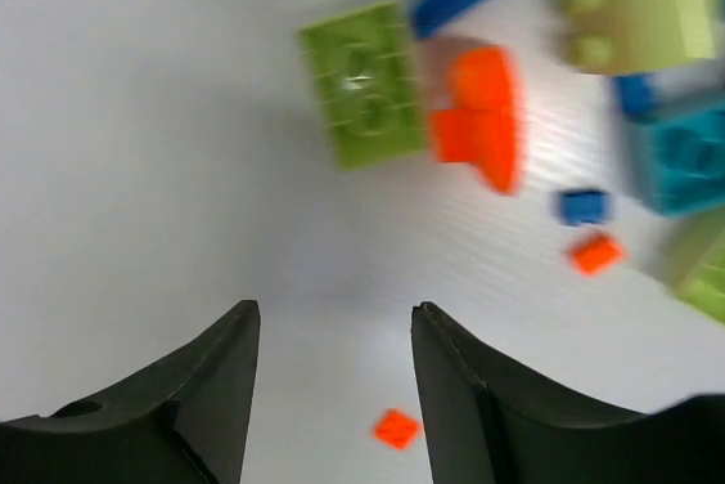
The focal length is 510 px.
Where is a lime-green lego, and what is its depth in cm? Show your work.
Position in the image: (358, 52)
Opposite edges: (348, 14), (392, 156)
Apparent span = √((392 - 348)² + (156 - 14)²) = 149 px
True span ≈ 4.6 cm
Depth = focal length · true span / apparent span = 510 · 4.6 / 149 = 15.7 cm
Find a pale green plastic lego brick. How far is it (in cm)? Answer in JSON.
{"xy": [707, 274], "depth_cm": 17.2}
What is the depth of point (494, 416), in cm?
7.5
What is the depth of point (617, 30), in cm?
13.7
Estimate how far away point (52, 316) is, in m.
0.22
